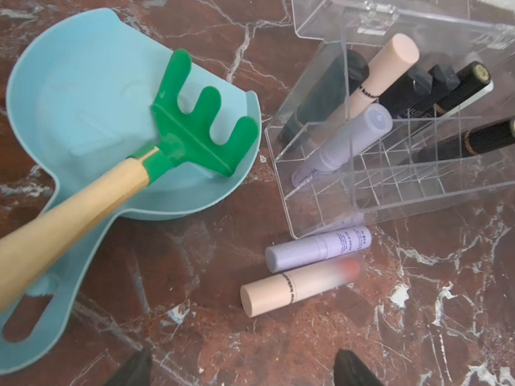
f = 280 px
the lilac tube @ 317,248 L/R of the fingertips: right
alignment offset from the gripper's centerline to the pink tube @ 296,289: right: 1.4 inches / down: 1.3 inches
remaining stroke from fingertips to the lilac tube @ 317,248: 3.7 inches
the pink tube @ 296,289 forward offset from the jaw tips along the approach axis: 2.8 inches
